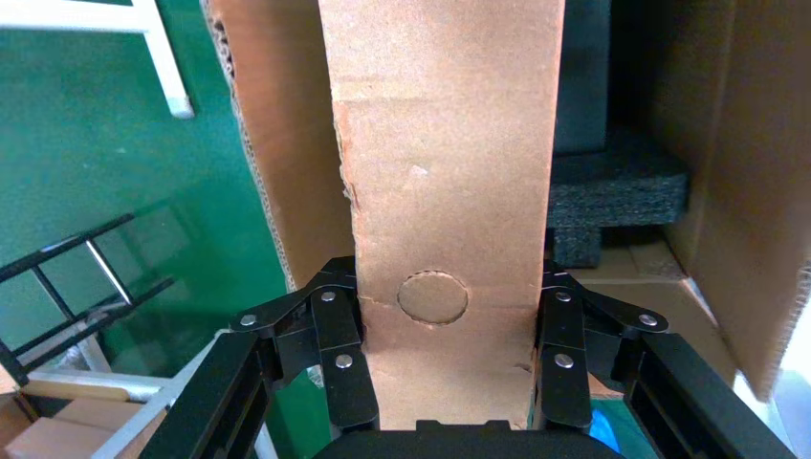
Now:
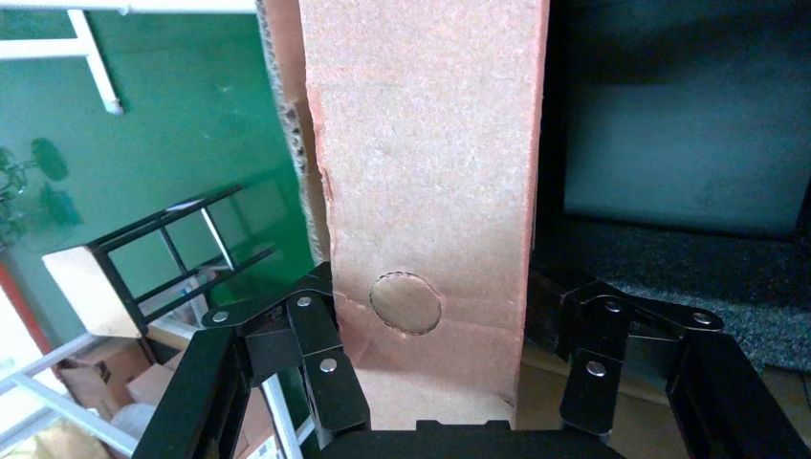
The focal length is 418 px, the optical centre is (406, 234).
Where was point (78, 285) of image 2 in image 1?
out of view
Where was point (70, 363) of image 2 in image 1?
out of view
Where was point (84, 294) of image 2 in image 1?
out of view
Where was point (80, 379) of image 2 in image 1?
out of view
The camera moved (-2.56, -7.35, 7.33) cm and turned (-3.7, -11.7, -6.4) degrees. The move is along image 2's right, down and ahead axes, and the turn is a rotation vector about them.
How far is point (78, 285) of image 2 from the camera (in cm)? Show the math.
Match in image 1: out of view, so can't triangulate
Depth ≈ 119.6 cm
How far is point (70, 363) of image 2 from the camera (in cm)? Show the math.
Match in image 1: out of view, so can't triangulate
Depth ≈ 128.6 cm
